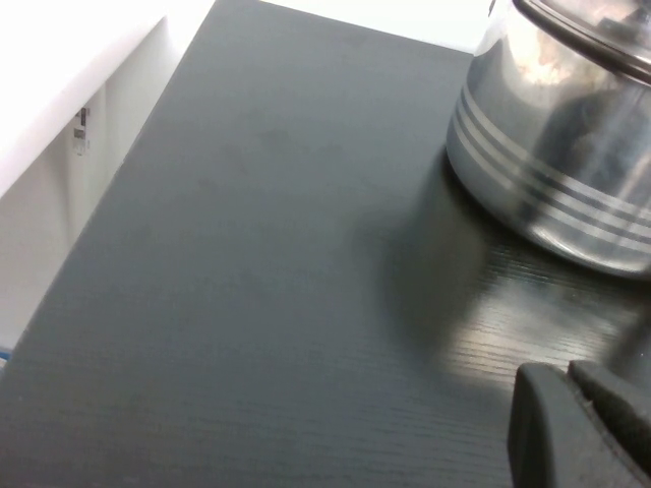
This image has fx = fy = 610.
Figure out whether the spot at pixel (542, 125) or the spot at pixel (488, 429) is nearer the camera.
Answer: The spot at pixel (488, 429).
Figure out whether the spot at pixel (322, 235) or the spot at pixel (111, 446) is nearer the camera.
Answer: The spot at pixel (111, 446).
Figure out whether the spot at pixel (609, 276) or the spot at pixel (435, 89) is nearer the camera.
Answer: The spot at pixel (609, 276).
